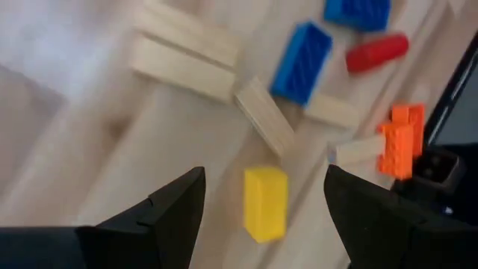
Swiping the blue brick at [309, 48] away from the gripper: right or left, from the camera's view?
Right

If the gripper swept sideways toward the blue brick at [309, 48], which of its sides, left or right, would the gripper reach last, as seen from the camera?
Right

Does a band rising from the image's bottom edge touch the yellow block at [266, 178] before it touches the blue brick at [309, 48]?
Yes

